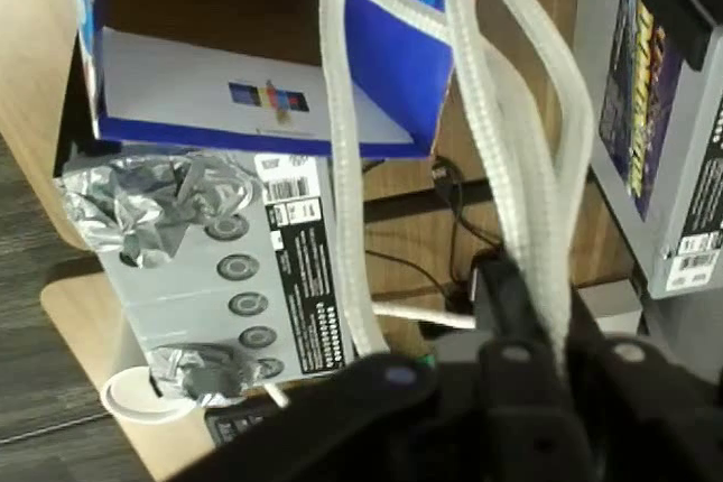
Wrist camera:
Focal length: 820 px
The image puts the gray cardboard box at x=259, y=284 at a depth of 51.3 centimetres.
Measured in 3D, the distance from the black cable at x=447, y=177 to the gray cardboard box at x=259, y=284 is 30.4 centimetres.
